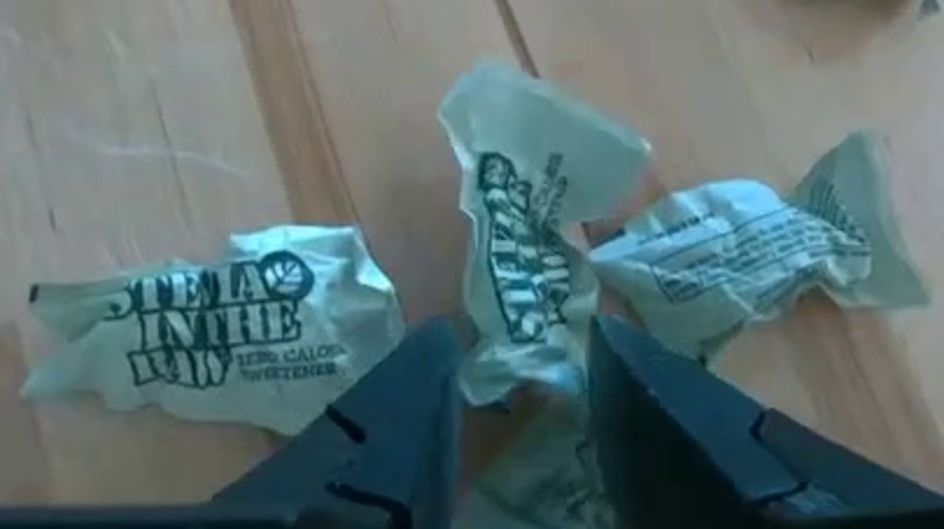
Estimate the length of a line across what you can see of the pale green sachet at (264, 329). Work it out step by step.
True size: about 4.9 cm
Edge pixels: (52, 329), (402, 329)
Size in the image = 402 - 52 = 350 px
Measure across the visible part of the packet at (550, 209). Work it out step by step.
True size: about 4.4 cm
Edge pixels: (540, 81), (564, 390)
Size in the image = sqrt((564 - 540)^2 + (390 - 81)^2) = 310 px
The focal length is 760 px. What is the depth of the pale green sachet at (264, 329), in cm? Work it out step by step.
Depth = focal length * true size / size in the image = 760 * 4.9 / 350 = 10.6 cm
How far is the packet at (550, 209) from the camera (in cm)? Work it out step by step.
Depth = focal length * true size / size in the image = 760 * 4.4 / 310 = 10.8 cm
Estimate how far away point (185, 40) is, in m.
0.13
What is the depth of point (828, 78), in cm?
13.5
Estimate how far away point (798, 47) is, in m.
0.14
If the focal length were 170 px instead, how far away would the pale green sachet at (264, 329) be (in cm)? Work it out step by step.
Depth = focal length * true size / size in the image = 170 * 4.9 / 350 = 2.4 cm
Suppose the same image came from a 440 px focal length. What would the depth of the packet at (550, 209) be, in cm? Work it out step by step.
Depth = focal length * true size / size in the image = 440 * 4.4 / 310 = 6.2 cm
